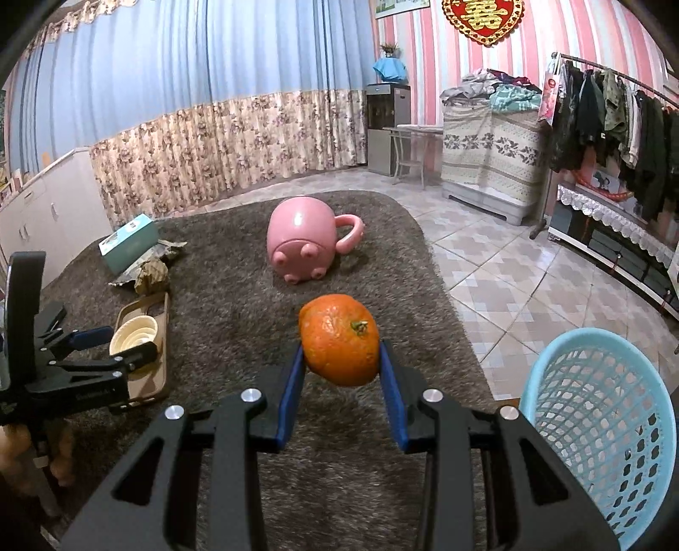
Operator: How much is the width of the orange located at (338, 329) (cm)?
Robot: 3.3 cm, roughly.
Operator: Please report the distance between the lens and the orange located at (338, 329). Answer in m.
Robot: The orange located at (338, 329) sits about 0.106 m away.
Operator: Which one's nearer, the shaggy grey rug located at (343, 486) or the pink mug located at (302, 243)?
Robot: The nearer one is the shaggy grey rug.
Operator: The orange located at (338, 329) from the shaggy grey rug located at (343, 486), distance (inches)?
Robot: Roughly 3.8 in in a straight line.
